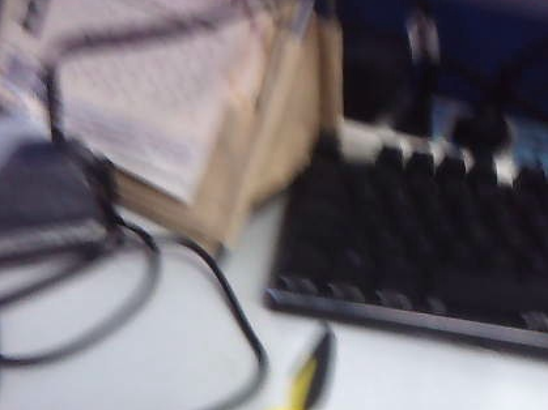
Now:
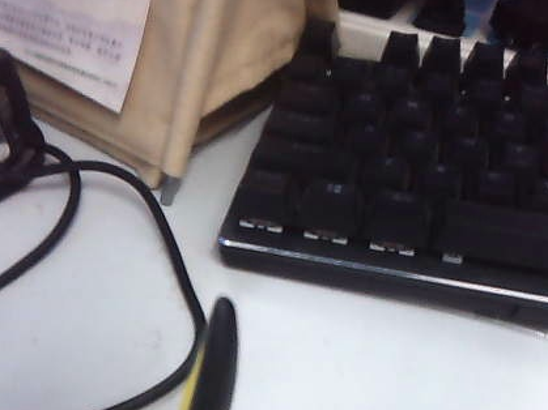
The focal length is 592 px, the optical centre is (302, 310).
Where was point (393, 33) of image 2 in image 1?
[384, 148]
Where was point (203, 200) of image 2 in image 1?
[246, 265]
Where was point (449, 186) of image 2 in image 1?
[433, 255]
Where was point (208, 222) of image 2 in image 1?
[255, 281]
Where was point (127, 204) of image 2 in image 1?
[192, 268]
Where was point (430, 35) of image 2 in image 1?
[410, 145]
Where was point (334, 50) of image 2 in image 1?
[339, 155]
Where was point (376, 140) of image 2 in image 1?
[378, 222]
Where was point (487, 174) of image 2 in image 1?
[459, 247]
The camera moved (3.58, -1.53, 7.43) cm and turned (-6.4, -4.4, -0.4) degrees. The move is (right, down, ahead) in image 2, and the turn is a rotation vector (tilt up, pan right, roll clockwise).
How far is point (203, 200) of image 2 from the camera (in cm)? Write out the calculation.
Same point in image 1: (246, 265)
Lens distortion: small
Without the rotation = (246, 265) rotated by (6.4, 4.4, 0.4) degrees = (292, 198)
Parallax in x = 292 - 203 = 89 px
Pixels from centre = 292 - 302 = -10 px
Depth = (focal length × move right - pixels from centre × move ahead) / parallax = (592 × 3.58 - (-10) × 7.43) / 89 = (2119.36 - (-74.3)) / 89 = 2193.66 / 89 = 24.6 cm
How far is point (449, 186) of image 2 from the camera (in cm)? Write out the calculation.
Same point in image 1: (433, 255)
Lens distortion: small
Without the rotation = (433, 255) rotated by (6.4, 4.4, 0.4) degrees = (485, 187)
Parallax in x = 485 - 449 = 36 px
Pixels from centre = 485 - 302 = 183 px
Depth = (focal length × move right - pixels from centre × move ahead) / parallax = (592 × 3.58 - 183 × 7.43) / 36 = (2119.36 - 1359.69) / 36 = 759.67 / 36 = 21.1 cm
